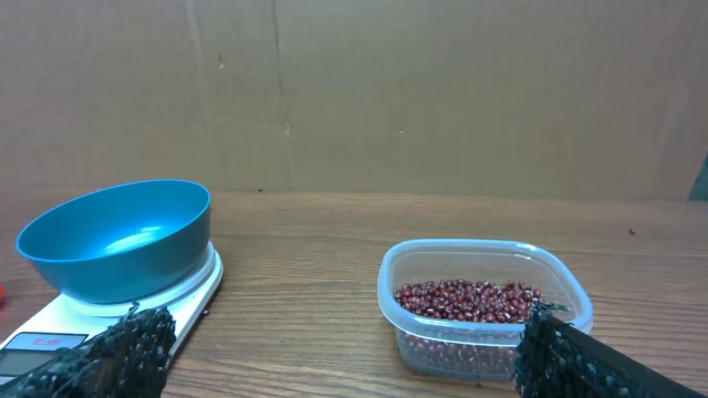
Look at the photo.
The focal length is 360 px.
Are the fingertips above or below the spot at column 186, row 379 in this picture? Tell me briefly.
In the picture, the fingertips are above the spot at column 186, row 379.
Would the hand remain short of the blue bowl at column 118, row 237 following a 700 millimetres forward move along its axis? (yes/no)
no
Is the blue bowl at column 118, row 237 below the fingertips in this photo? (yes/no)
No.
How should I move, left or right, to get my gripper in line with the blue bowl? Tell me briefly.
Confirmed: left.
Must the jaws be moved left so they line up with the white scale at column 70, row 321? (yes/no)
yes
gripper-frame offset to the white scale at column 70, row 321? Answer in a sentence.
Move the gripper 263 millimetres left, 172 millimetres down and 181 millimetres forward.
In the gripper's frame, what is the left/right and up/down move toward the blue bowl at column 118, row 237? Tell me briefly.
Move the gripper 271 millimetres left and 143 millimetres down.
